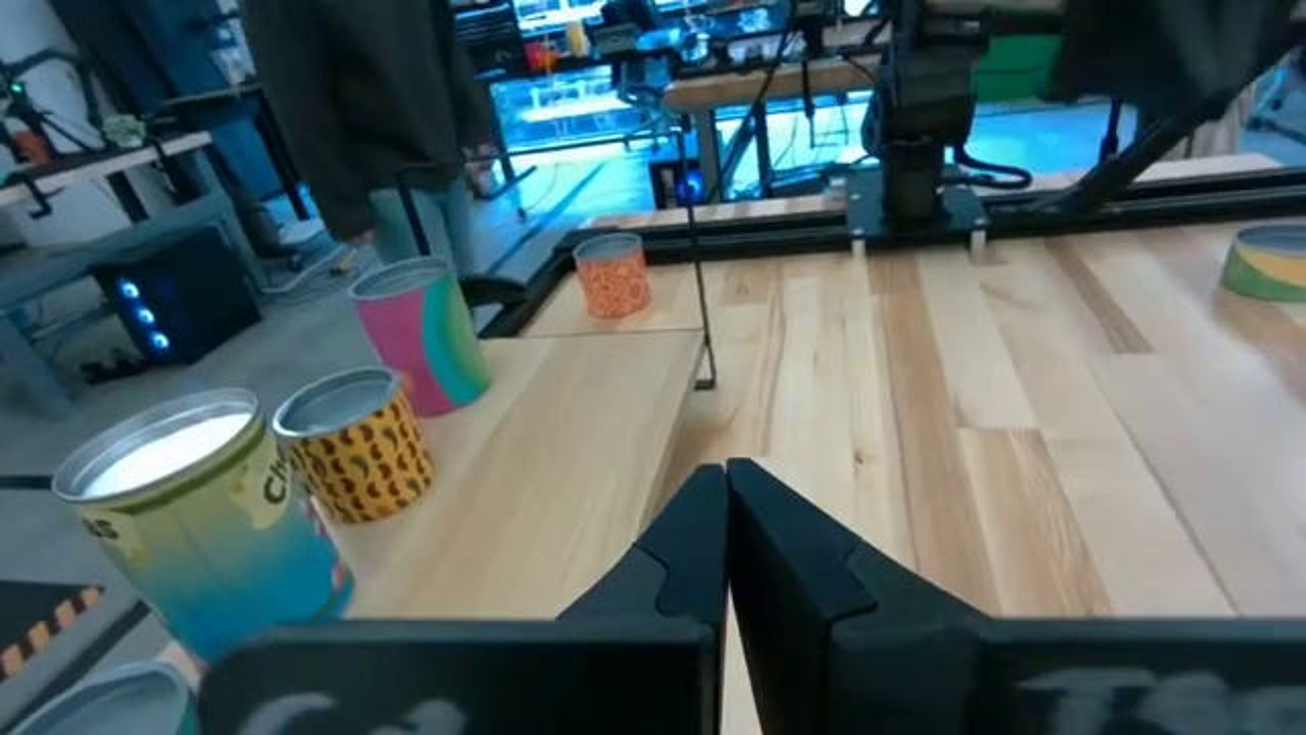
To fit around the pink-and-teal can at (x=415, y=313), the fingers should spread 2.3 inches.
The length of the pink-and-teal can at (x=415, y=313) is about 3.8 inches.
